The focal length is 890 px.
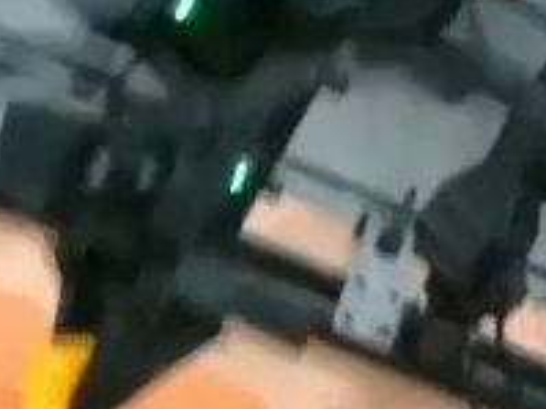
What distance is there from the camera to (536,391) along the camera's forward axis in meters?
0.696

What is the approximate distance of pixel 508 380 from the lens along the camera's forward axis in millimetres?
703

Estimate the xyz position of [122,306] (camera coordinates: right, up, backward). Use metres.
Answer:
(-0.062, -0.044, -0.394)

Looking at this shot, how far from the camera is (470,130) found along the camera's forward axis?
3208mm

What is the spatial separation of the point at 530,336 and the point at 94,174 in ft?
1.704

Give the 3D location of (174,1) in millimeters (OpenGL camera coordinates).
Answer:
(-34, 74, -353)

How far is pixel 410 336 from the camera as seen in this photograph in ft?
2.316

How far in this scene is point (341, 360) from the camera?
694 mm

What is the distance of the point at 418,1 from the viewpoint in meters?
0.411

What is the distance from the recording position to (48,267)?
68.7 cm

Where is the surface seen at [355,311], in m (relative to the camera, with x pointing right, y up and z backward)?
(0.067, -0.086, -0.715)

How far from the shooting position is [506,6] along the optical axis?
107.0 cm

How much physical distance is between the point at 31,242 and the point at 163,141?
34.7cm

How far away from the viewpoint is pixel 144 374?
0.409 m
